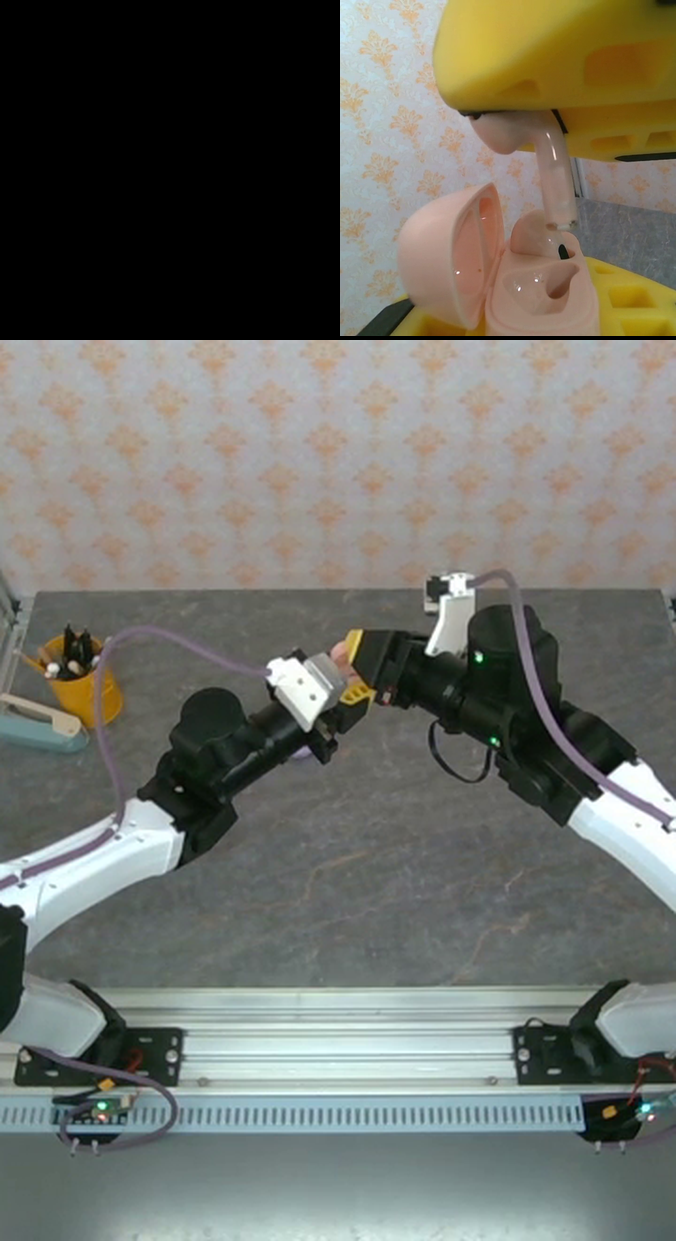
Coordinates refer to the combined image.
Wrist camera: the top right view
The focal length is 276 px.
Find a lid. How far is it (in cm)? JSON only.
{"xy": [448, 252], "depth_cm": 4.8}
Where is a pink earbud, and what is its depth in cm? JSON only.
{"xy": [555, 176], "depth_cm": 5.8}
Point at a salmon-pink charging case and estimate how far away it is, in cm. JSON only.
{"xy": [539, 295], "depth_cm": 6.0}
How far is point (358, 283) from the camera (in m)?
0.447
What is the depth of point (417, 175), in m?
0.510
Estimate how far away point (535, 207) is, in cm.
75.9
